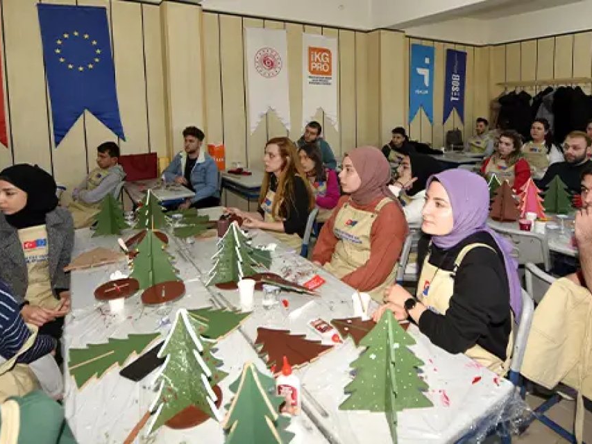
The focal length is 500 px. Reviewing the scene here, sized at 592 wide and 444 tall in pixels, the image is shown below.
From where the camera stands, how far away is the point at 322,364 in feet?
5.44

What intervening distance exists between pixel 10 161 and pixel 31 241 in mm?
3741

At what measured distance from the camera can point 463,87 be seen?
9.63 m

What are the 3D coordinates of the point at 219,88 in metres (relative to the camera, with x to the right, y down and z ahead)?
(-1.04, -1.84, 7.03)

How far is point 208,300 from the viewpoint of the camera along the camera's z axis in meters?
2.28

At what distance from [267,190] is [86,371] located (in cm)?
239

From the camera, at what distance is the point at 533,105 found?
8.80 meters

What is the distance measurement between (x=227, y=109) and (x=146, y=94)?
111 centimetres

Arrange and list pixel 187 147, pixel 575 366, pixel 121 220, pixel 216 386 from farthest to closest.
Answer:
1. pixel 187 147
2. pixel 121 220
3. pixel 575 366
4. pixel 216 386

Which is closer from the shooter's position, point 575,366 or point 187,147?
point 575,366

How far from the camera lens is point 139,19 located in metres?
6.42

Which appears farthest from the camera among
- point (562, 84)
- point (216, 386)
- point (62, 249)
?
point (562, 84)

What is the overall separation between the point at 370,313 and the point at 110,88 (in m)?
5.44

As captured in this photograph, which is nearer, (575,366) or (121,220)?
(575,366)

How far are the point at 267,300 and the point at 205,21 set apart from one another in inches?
222

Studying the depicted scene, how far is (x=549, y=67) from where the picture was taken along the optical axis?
8.77 m

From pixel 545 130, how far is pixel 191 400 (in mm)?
6455

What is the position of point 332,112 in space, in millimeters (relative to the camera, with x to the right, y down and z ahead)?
(597, -1764, 8049)

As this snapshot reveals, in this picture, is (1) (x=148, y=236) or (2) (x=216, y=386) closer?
(2) (x=216, y=386)

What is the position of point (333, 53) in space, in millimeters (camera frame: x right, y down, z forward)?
(595, -2651, 7869)

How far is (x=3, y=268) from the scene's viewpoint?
2.73 m

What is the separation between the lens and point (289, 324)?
198cm

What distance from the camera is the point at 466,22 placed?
9.42m
